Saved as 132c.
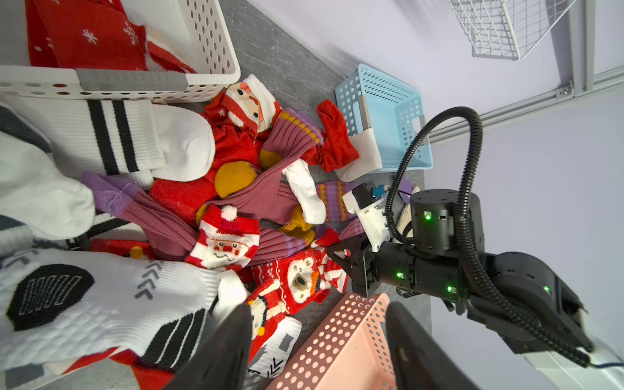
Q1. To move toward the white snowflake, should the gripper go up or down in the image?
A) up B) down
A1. A) up

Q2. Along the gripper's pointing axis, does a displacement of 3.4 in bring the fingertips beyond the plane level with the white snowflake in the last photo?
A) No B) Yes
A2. A) No

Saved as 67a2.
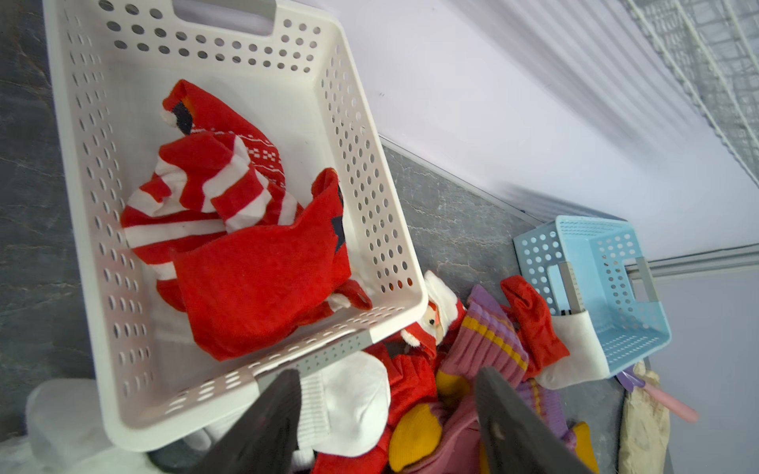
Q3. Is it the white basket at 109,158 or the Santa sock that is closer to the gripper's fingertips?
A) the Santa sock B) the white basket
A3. B) the white basket

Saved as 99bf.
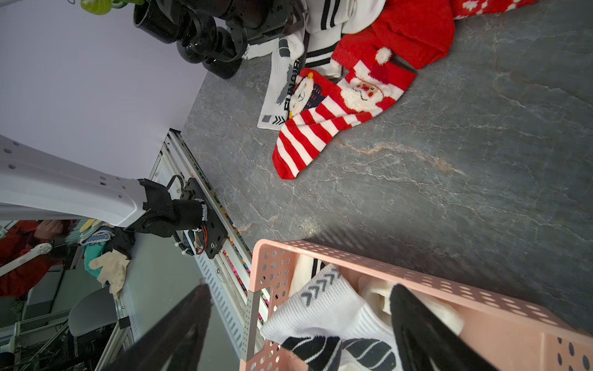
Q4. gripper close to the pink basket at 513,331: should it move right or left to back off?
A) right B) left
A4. B) left

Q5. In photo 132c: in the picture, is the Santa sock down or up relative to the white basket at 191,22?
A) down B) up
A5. A) down

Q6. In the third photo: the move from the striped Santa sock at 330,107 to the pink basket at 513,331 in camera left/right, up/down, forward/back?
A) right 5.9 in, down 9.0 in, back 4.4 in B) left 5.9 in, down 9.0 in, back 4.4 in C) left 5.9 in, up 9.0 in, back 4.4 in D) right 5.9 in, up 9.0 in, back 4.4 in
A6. A) right 5.9 in, down 9.0 in, back 4.4 in

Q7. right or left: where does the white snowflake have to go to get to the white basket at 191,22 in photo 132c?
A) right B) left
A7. A) right

